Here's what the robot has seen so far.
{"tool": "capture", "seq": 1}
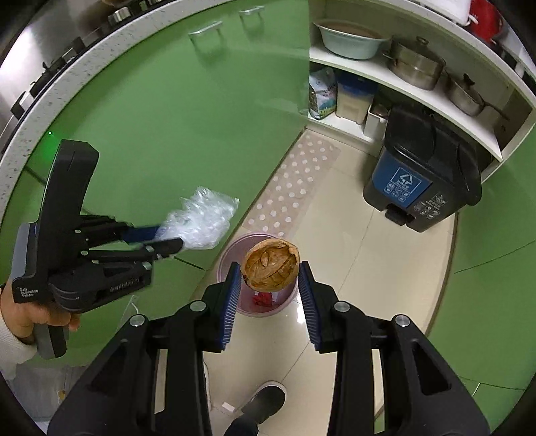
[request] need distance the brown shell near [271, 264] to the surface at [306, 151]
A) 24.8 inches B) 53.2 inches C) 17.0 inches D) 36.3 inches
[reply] D)
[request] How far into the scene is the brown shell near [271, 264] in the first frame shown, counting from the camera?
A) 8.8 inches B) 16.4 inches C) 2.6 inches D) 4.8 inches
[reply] D)
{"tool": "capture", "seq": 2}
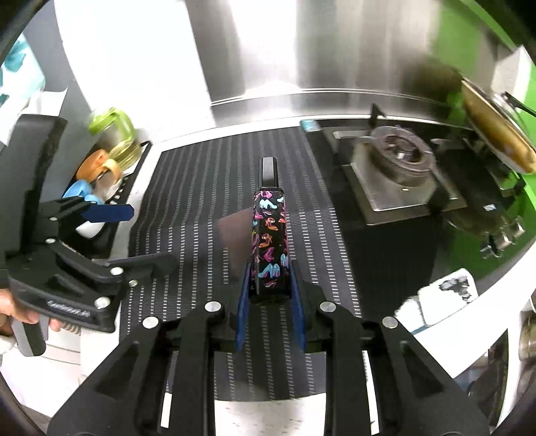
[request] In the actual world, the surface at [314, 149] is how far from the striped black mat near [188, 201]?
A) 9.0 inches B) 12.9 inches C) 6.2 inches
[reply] A)
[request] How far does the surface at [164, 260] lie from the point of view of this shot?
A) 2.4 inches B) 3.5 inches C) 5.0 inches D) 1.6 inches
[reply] C)
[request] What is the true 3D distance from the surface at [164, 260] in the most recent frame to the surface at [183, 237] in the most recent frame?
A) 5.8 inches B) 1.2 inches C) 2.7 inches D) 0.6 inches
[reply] A)
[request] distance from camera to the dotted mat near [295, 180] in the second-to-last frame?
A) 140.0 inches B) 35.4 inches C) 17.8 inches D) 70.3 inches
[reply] B)
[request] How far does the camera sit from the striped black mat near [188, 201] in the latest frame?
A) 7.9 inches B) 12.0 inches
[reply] B)
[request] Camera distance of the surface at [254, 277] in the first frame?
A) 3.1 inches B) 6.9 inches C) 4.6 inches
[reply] C)
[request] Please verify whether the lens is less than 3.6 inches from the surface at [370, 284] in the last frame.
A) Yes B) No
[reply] B)
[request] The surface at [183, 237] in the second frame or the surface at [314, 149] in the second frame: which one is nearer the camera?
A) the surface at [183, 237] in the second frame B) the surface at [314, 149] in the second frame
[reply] A)
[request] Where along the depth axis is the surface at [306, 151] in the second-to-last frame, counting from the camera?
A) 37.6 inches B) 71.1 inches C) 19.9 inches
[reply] A)
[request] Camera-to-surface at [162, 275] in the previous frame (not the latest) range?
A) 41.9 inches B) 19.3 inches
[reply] B)
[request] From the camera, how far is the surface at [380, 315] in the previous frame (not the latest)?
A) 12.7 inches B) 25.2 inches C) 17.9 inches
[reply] B)
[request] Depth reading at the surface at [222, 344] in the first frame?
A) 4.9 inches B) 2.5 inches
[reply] B)
